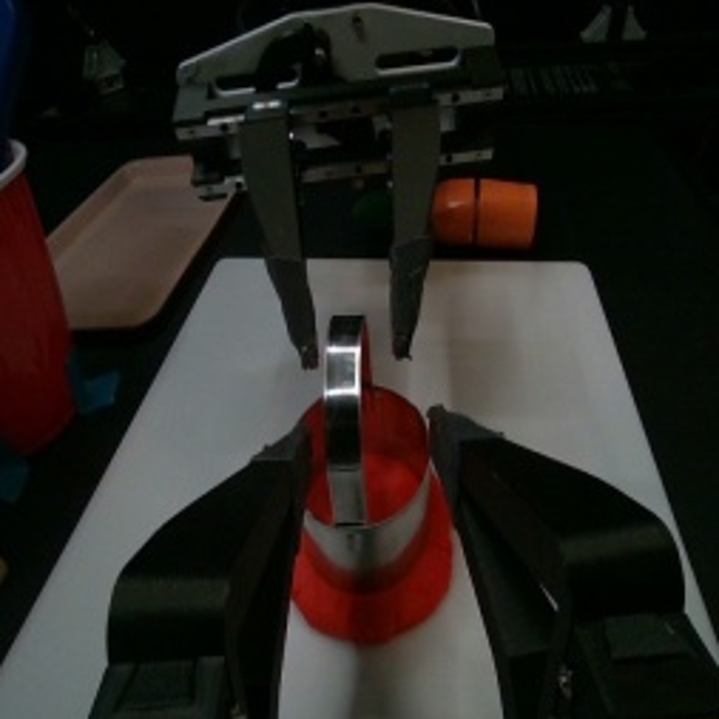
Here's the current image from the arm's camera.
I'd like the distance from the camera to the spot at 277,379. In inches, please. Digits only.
10.1
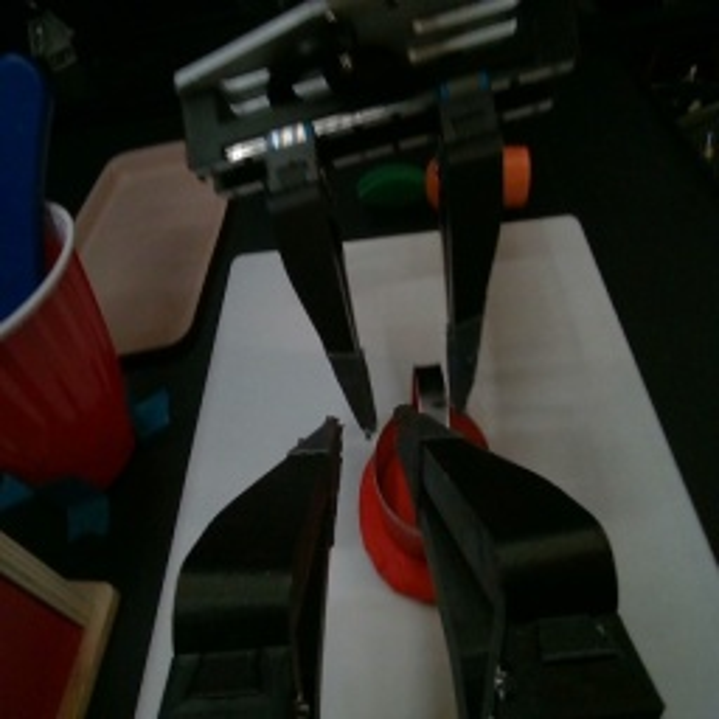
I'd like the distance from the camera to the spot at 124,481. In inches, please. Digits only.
10.3
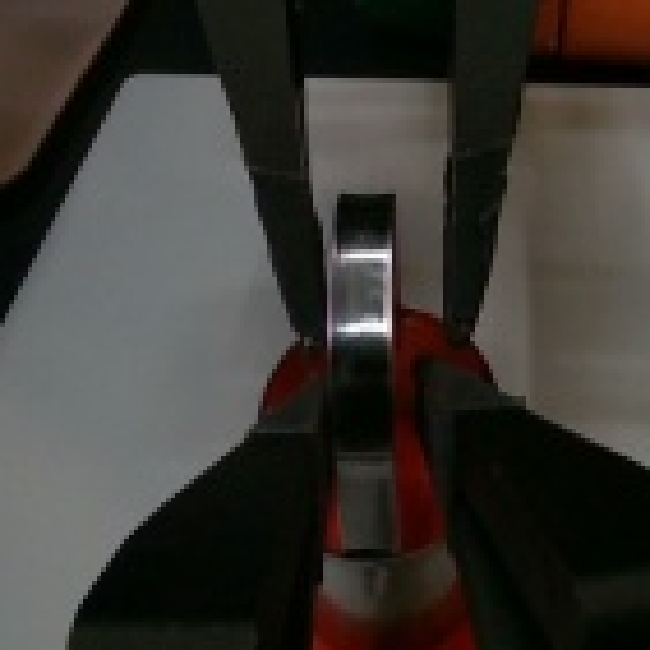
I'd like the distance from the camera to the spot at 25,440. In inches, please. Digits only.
8.7
